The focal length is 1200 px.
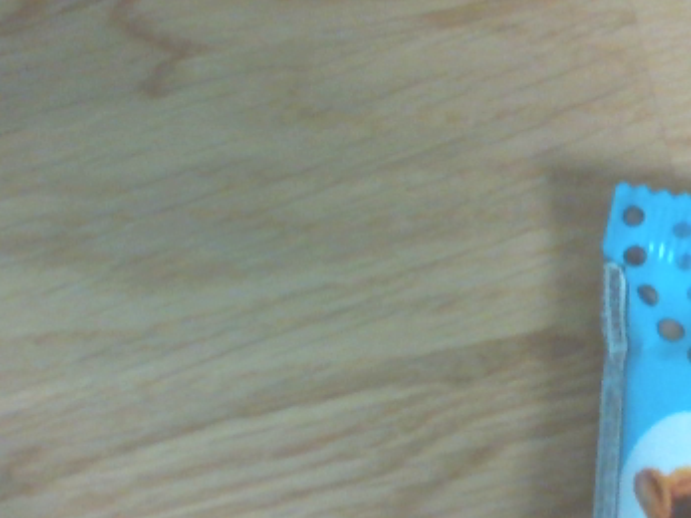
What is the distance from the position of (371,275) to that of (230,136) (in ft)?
0.099

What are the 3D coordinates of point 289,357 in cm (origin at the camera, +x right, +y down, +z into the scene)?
(-0.8, 1.5, 17.9)

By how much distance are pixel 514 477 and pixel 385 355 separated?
0.026 meters

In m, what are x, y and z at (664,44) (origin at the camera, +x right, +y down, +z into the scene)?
(0.047, -0.032, 0.185)

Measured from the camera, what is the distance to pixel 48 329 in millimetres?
179

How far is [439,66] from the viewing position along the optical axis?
0.184 metres

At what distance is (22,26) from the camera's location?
0.606 ft

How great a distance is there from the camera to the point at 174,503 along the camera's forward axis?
6.92 inches

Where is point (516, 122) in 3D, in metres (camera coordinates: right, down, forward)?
(0.025, -0.020, 0.183)

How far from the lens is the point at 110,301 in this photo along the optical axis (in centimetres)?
17.9

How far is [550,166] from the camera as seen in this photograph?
182 mm

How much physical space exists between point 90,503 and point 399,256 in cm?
5.9

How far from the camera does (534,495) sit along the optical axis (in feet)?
0.579

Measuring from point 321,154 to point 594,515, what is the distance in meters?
0.066

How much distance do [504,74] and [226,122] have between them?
0.042 meters

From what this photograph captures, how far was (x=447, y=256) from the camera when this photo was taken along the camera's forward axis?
180 millimetres

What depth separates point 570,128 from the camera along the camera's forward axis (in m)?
0.183

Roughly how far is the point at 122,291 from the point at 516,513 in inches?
2.62
